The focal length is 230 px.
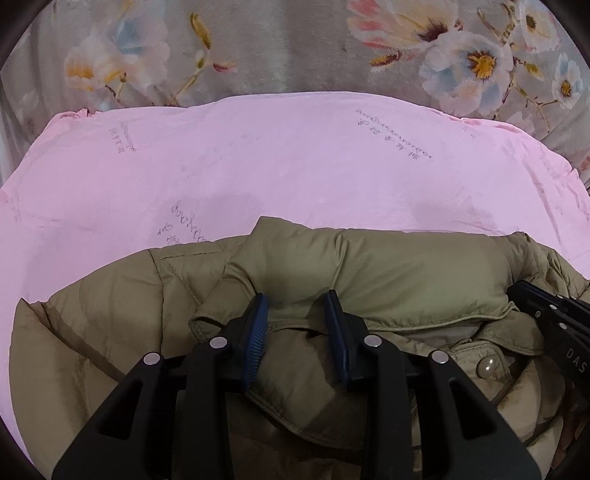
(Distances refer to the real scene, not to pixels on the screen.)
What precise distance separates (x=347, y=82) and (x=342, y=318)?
0.364 m

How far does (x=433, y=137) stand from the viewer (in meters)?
0.235

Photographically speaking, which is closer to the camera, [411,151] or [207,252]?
[207,252]

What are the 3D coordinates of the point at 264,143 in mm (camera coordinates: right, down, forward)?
(-32, -101, 224)

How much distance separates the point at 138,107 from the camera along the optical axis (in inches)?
11.90

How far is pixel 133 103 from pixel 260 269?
434 mm

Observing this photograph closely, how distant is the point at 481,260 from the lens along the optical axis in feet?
0.359

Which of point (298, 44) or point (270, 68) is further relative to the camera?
point (270, 68)

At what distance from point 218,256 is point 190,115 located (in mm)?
268

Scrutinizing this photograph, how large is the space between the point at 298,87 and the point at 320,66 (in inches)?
2.01

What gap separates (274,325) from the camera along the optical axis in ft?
0.370

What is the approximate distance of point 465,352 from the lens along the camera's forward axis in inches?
3.50

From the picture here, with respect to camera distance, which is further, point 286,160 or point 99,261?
point 286,160

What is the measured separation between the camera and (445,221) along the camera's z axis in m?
0.167

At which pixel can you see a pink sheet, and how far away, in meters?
[258,166], 0.205 meters

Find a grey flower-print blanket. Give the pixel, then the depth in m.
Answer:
(295, 47), 0.249 m

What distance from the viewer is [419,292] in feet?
0.342

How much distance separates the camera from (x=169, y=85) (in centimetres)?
28.0

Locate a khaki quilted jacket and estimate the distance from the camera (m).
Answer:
(388, 270), 0.113 m

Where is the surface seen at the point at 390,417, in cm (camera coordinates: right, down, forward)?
(2.4, 4.4, 4.0)
